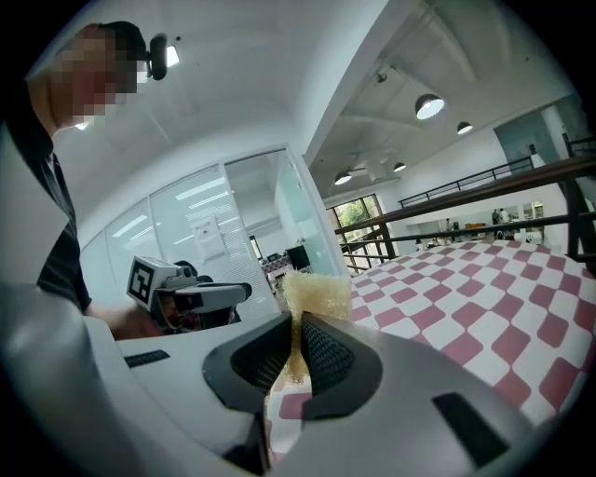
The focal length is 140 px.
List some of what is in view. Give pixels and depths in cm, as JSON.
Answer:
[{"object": "sponge", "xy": [315, 296], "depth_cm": 11.4}]

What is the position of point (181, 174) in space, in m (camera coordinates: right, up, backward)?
(-1.489, 0.828, -1.365)

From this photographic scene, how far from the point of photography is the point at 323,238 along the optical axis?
5.759 ft

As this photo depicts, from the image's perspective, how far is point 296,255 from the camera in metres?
2.810

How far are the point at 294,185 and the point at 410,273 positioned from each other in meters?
1.833

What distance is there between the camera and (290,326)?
0.326 feet

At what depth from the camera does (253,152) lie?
62.73 inches

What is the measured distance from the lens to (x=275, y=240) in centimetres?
420.0

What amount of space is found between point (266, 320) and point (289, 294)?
0.031 meters

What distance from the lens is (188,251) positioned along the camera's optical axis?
133.8 centimetres

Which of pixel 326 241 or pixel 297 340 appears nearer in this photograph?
pixel 297 340

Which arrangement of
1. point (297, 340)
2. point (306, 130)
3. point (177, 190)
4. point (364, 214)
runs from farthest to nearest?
1. point (364, 214)
2. point (306, 130)
3. point (177, 190)
4. point (297, 340)

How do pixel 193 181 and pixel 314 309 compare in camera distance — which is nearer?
pixel 314 309

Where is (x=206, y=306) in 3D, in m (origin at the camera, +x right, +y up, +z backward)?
(-0.124, -0.088, -0.157)

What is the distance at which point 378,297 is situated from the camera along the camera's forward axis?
1.517 ft

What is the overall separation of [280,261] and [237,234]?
167.4 centimetres

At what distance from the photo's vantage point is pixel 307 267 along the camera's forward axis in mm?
2824

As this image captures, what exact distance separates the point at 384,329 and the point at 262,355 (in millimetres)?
397
